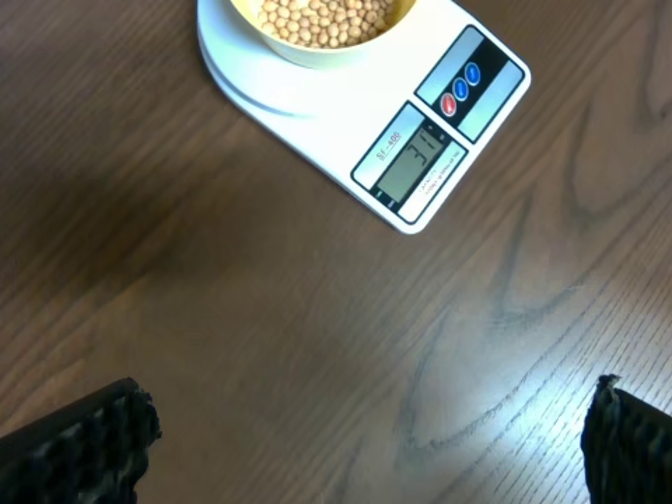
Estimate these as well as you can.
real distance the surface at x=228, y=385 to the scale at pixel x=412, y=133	21.0 cm
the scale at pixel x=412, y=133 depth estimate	30.7 cm
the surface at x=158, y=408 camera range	31.1 cm
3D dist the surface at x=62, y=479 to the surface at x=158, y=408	25.7 cm
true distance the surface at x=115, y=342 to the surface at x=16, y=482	27.2 cm
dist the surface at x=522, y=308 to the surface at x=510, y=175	9.7 cm
